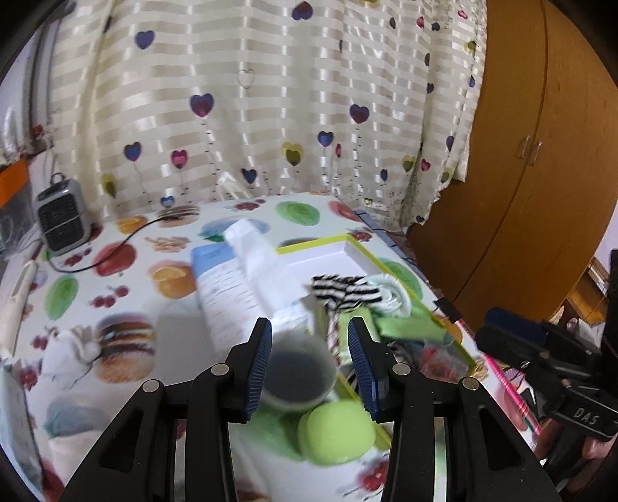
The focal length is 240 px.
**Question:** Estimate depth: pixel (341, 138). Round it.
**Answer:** 65 centimeters

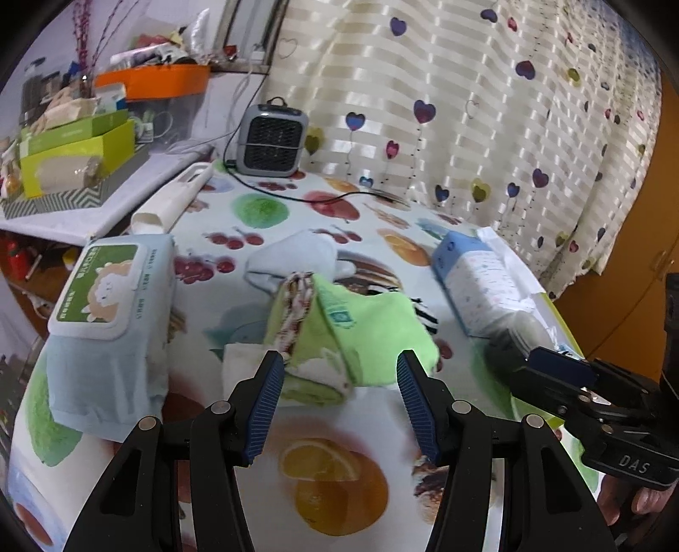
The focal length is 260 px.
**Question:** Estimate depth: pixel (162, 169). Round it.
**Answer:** 38 centimeters

